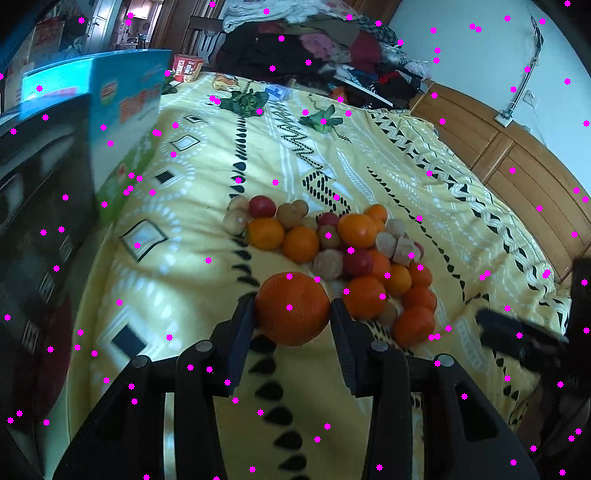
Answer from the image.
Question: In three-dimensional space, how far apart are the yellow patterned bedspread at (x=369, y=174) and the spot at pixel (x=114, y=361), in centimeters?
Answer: 52.9 centimetres or so.

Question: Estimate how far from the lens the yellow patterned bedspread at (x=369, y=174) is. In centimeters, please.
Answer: The yellow patterned bedspread at (x=369, y=174) sits about 47.6 centimetres away.

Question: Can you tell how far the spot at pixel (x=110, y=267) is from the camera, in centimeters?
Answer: Somewhere near 13.2 centimetres.

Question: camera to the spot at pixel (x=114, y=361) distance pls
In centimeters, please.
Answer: Looks like 9.3 centimetres.

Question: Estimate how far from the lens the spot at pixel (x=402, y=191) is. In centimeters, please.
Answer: 47.6 centimetres, roughly.

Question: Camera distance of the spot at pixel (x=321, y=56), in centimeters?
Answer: About 102.9 centimetres.

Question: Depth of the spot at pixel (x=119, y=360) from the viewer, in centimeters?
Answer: 9.5 centimetres, roughly.

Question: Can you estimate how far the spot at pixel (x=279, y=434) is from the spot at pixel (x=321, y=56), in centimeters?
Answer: Around 158.7 centimetres.

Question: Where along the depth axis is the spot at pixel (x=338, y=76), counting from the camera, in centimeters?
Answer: 113.3 centimetres.

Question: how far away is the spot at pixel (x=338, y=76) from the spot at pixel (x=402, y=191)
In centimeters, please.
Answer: Roughly 115.5 centimetres.

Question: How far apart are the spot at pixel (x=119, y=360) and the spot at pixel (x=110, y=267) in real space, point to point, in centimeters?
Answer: Just about 7.4 centimetres.

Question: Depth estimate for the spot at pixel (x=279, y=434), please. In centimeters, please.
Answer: The camera is 10.1 centimetres from the spot at pixel (x=279, y=434).

